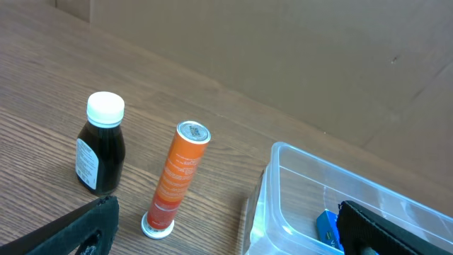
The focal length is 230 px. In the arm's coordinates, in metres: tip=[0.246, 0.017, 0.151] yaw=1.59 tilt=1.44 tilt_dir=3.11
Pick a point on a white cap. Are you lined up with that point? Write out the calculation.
White cap: at (106, 103)
Going straight down, the gripper lands: below the image
Offset right in the image ≈ -0.093 m
Offset up in the image ≈ 0.121 m
Image right, in the arm's axes = (cos(yaw), sin(yaw)) = (cos(1.59), sin(1.59)) = (-0.019, 1.000)
Image up, in the arm's axes = (-sin(yaw), cos(yaw)) = (-1.000, -0.019)
Move = offset right × image right + offset up × image up = -0.093 × (-0.019, 1.000) + 0.121 × (-1.000, -0.019) = (-0.119, -0.095) m
Goal = tip + move = (0.246, 0.017) + (-0.119, -0.095) = (0.127, -0.078) m
Length of the move = √((-0.119)² + (-0.095)²) = 0.152 m
Lined up (within 0.02 m)? 0.152 ≥ 0.02, so no
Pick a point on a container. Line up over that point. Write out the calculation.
Container: at (304, 186)
Going straight down, the gripper lands: below the image
Offset right in the image ≈ 0.152 m
Offset up in the image ≈ 0.144 m
Image right, in the arm's axes = (cos(yaw), sin(yaw)) = (cos(1.59), sin(1.59)) = (-0.019, 1.000)
Image up, in the arm's axes = (-sin(yaw), cos(yaw)) = (-1.000, -0.019)
Move = offset right × image right + offset up × image up = 0.152 × (-0.019, 1.000) + 0.144 × (-1.000, -0.019) = (-0.147, 0.149) m
Goal = tip + move = (0.246, 0.017) + (-0.147, 0.149) = (0.099, 0.166) m
Length of the move = √((-0.147)² + 0.149²) = 0.209 m
Lined up already (within 0.02 m)? 0.209 ≥ 0.02, so no
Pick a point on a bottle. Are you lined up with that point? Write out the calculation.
Bottle: at (101, 151)
Going straight down, the gripper lands: below the image
Offset right in the image ≈ -0.086 m
Offset up in the image ≈ 0.106 m
Image right, in the arm's axes = (cos(yaw), sin(yaw)) = (cos(1.59), sin(1.59)) = (-0.019, 1.000)
Image up, in the arm's axes = (-sin(yaw), cos(yaw)) = (-1.000, -0.019)
Move = offset right × image right + offset up × image up = -0.086 × (-0.019, 1.000) + 0.106 × (-1.000, -0.019) = (-0.104, -0.088) m
Goal = tip + move = (0.246, 0.017) + (-0.104, -0.088) = (0.142, -0.071) m
Length of the move = √((-0.104)² + (-0.088)²) = 0.136 m
Lined up (within 0.02 m)? 0.136 ≥ 0.02, so no
